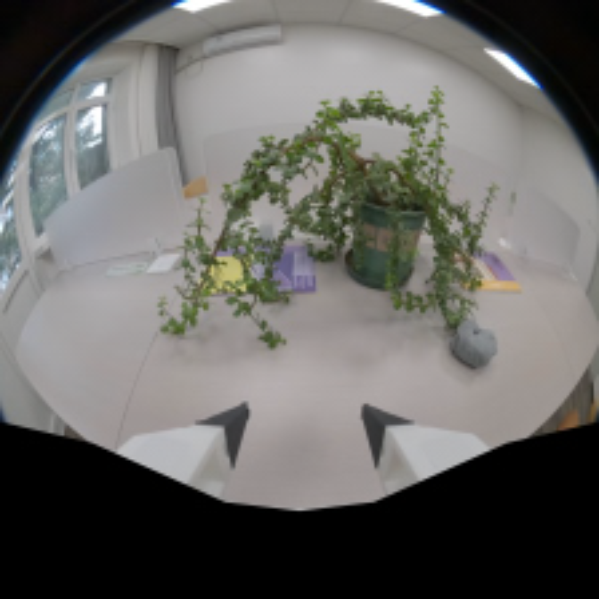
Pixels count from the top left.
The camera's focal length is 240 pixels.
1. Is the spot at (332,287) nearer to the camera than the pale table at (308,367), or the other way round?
the pale table at (308,367)
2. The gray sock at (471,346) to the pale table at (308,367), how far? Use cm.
roughly 26.3 cm
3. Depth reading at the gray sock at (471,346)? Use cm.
roughly 28.8 cm
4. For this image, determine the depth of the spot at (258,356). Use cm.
roughly 34.9 cm
